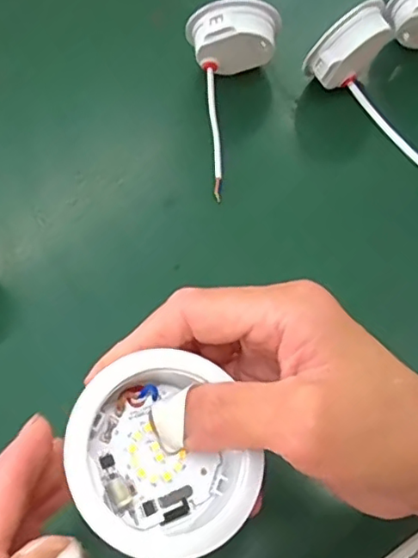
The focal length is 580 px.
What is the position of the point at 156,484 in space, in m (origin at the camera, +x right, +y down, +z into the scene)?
(-0.020, 0.078, 0.215)

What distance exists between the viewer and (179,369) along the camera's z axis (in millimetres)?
218

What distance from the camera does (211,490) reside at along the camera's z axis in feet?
0.724

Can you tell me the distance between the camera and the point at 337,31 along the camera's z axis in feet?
1.399

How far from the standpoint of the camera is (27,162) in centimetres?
45.6

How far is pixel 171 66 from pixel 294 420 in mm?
371

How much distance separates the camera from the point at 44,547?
181mm

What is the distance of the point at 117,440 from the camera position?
0.711 feet

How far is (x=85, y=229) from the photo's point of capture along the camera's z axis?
0.415m

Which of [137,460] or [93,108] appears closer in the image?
[137,460]

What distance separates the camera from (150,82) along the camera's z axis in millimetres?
479

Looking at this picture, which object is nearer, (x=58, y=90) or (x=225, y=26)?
(x=225, y=26)

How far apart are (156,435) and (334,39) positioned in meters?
0.330

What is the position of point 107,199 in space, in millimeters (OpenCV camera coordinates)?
(-74, -58, 428)

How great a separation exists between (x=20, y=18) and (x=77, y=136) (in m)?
0.173

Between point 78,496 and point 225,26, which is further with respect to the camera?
point 225,26

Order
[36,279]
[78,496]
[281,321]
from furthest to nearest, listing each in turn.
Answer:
1. [36,279]
2. [281,321]
3. [78,496]

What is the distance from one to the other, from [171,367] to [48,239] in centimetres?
22.8

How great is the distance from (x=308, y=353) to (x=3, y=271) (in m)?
0.268

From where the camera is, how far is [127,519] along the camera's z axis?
0.678 feet

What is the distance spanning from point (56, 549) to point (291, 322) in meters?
0.109

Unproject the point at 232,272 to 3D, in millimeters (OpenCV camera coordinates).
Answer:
(17, -5, 428)

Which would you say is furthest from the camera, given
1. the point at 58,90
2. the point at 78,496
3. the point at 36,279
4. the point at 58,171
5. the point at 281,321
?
the point at 58,90
